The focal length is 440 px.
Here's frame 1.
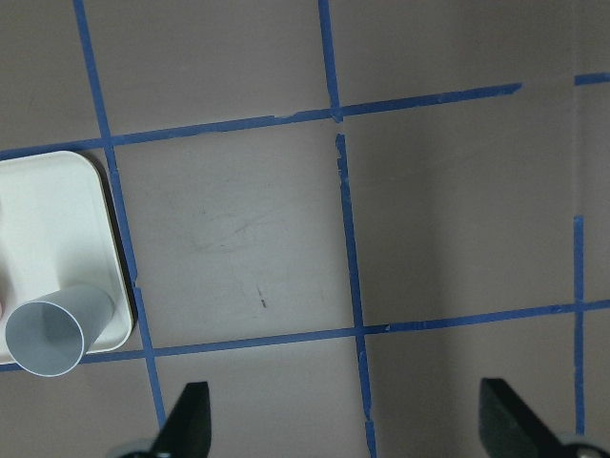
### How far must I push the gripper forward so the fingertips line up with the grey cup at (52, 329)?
29.7cm

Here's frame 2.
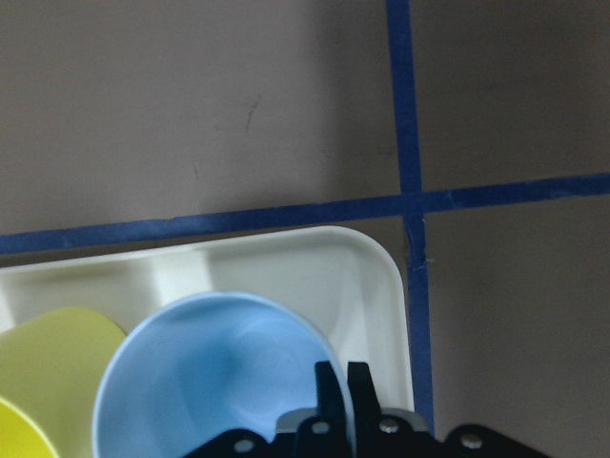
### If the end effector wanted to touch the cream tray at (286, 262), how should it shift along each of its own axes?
2.3cm left; 3.5cm up; 6.0cm forward

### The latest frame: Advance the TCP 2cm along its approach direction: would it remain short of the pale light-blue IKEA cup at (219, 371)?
yep

